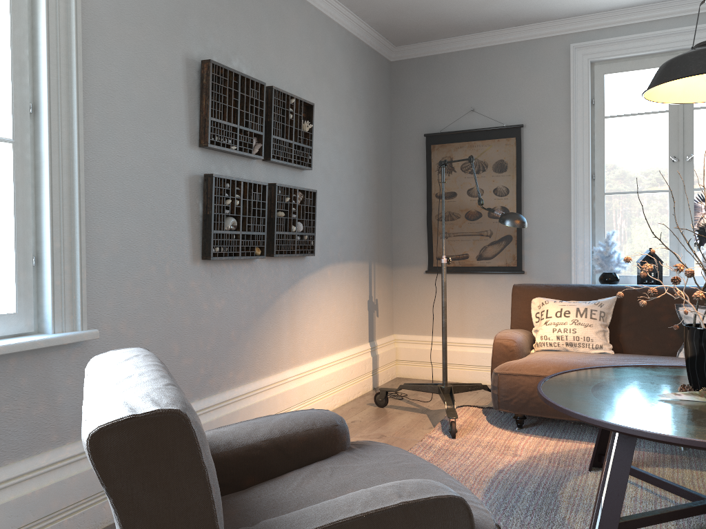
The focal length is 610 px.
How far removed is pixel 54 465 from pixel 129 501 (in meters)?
1.39

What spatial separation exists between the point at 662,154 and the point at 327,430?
3557mm

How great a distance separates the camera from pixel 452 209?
4887 mm

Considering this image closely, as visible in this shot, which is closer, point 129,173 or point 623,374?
point 129,173

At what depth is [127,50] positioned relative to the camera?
2544 millimetres

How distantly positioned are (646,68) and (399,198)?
205cm

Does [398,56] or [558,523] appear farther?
[398,56]

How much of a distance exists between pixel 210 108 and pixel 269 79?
69 centimetres

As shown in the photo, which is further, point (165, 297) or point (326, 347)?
point (326, 347)

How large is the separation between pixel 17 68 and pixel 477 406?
3.16m

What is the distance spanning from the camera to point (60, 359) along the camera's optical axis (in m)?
2.25

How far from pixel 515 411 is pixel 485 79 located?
8.68 ft

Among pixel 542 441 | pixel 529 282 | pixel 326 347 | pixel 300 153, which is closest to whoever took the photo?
pixel 542 441

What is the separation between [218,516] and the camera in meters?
1.12

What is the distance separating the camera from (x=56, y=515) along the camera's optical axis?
2183 millimetres

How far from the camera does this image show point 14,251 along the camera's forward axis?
2.13 m

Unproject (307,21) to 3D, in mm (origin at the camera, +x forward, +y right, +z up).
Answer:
(3880, -291, 1517)

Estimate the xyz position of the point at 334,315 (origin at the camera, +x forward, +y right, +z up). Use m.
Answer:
(4.21, -0.13, -0.38)

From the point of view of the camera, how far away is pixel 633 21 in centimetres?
431

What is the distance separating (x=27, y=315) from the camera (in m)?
2.17

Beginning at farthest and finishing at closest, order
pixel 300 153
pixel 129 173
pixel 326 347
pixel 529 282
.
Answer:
pixel 529 282, pixel 326 347, pixel 300 153, pixel 129 173

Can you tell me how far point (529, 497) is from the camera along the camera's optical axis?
8.30ft

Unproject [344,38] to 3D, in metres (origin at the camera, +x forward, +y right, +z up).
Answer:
(4.36, -0.06, 1.59)
